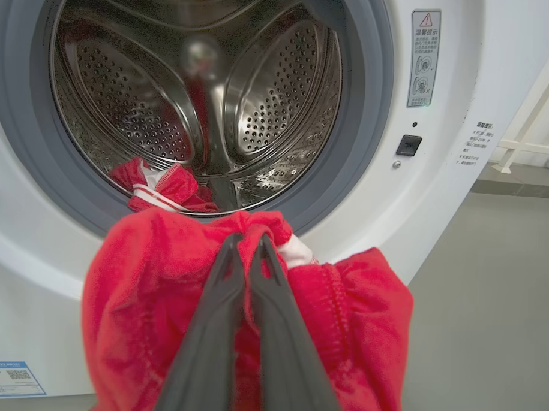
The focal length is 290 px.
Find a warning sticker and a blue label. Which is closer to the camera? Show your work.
Warning sticker: pixel (424, 58), depth ≈ 24.6 cm
Blue label: pixel (8, 378), depth ≈ 37.4 cm
Comparison: 24.6 < 37.4
Closer: warning sticker
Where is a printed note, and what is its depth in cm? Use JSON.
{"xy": [474, 143], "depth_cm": 28.4}
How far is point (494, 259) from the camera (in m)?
0.92
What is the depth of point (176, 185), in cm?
35.0
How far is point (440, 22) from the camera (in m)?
0.23
